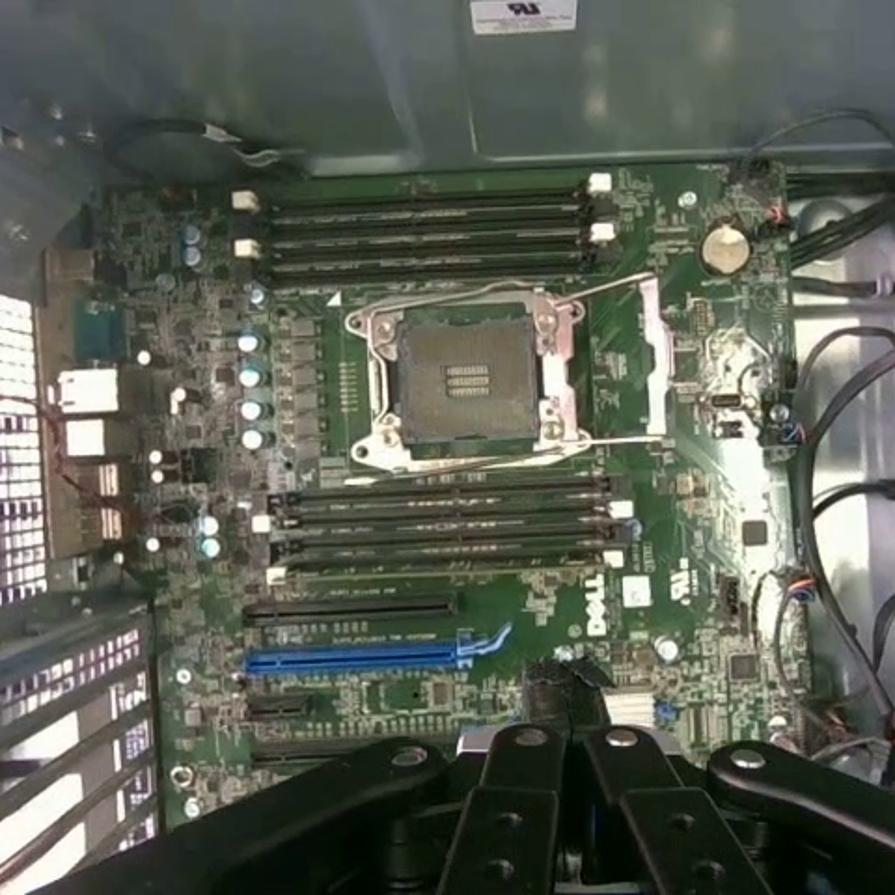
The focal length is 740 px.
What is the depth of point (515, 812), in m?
0.084
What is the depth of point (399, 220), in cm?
31.4
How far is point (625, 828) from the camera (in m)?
0.083
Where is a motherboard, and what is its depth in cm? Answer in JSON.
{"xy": [467, 429], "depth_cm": 31.5}
